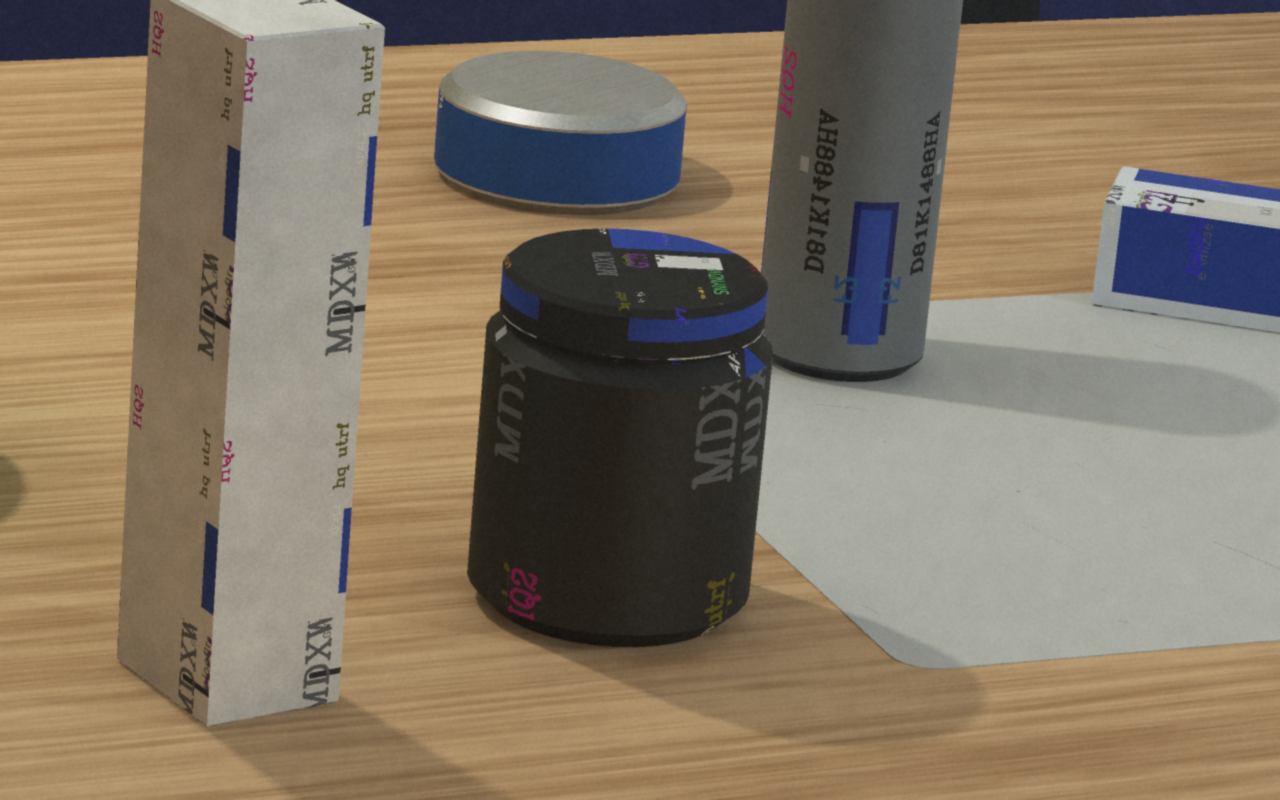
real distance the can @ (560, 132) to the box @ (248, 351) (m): 0.45
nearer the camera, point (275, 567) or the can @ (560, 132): point (275, 567)
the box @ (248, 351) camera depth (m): 1.17
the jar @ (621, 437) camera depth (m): 1.25
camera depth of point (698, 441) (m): 1.25
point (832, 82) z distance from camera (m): 1.45
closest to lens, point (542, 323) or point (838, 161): point (542, 323)
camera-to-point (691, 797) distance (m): 1.19
